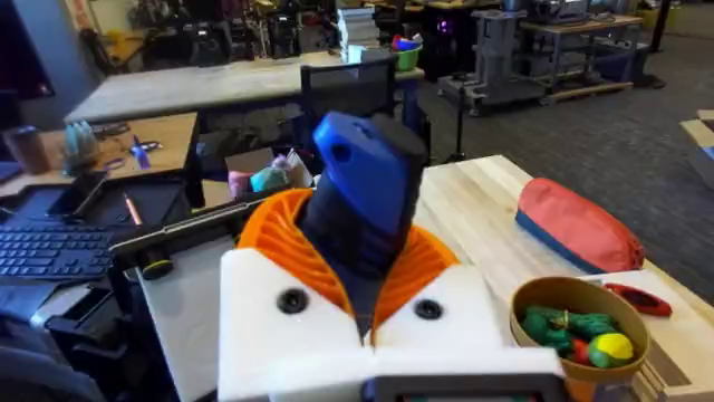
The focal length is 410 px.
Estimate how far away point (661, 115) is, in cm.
365.6
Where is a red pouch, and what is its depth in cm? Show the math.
Position in the image: (561, 218)
Edge pixels: (522, 192), (637, 269)
Apparent size = √((637 − 522)² + (269 − 192)²) = 138 px
Physical size ≈ 22.7 cm
Distance = focal length × physical size / apparent size = 410 × 22.7 / 138 = 67.4 cm
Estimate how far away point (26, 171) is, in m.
1.35
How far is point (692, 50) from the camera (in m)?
5.57
